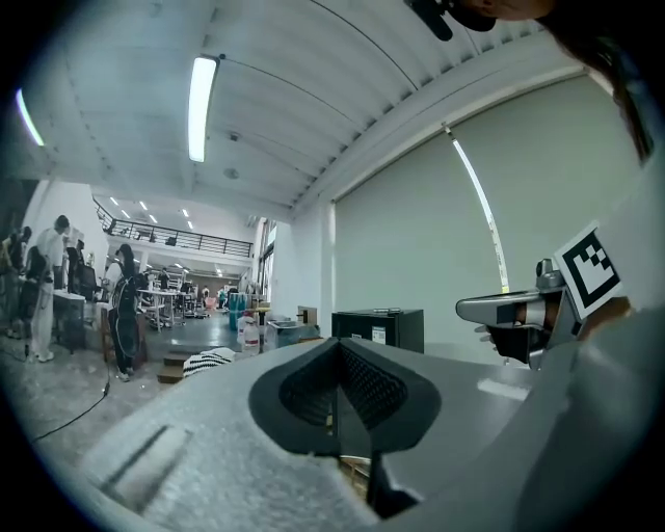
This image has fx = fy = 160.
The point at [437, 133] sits 109 cm from the camera.
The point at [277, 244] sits 371 cm from the camera.
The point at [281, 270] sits 328 cm from the camera.
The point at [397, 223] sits 143 cm from the camera.
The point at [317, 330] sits 177 cm from the camera.
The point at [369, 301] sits 158 cm from the camera.
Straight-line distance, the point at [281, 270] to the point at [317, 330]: 189 cm.
